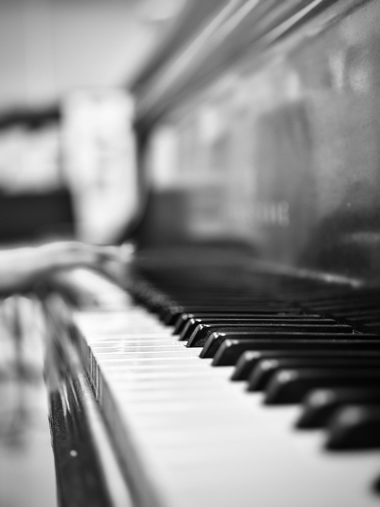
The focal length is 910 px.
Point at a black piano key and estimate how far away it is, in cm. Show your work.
Pixel: (261, 328)
Edges: (191, 335), (349, 326)
Apparent span = √((349 - 191)² + (335 - 326)²) = 158 px
Real span ≈ 9.0 cm
Distance = focal length × real span / apparent span = 910 × 9.0 / 158 = 51.8 cm
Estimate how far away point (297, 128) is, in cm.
60.5
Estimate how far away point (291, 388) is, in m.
0.46
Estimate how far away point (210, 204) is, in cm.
74.2
